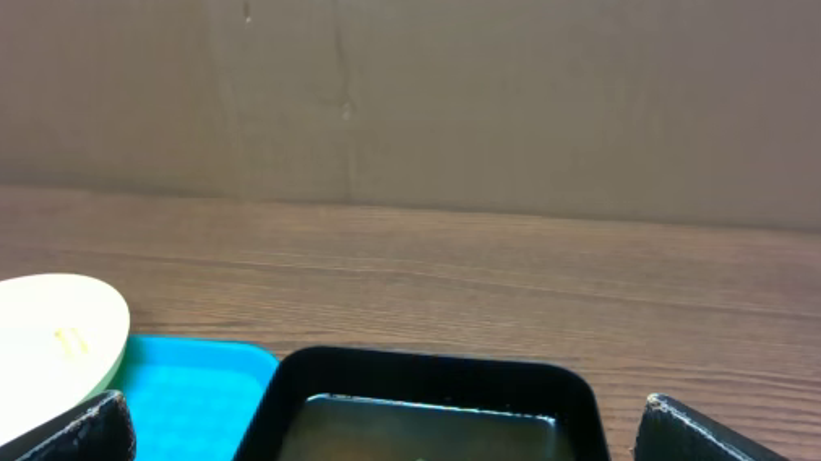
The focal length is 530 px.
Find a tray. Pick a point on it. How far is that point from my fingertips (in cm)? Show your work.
Where the fingertips would meet: at (380, 421), depth ≈ 9.5 cm
Tray: at (365, 409), depth ≈ 34.1 cm
Forward = object depth - fingertip depth = 34.1 - 9.5 = 24.6 cm
Right of the fingertips ≈ -1.0 cm
Down from the fingertips ≈ 8.3 cm
Distance = √(forward² + right² + down²) = √(24.6² + (-1.0)² + 8.3²) = 26.0 cm
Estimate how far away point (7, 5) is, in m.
0.621
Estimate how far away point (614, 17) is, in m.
0.494
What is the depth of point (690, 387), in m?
0.349
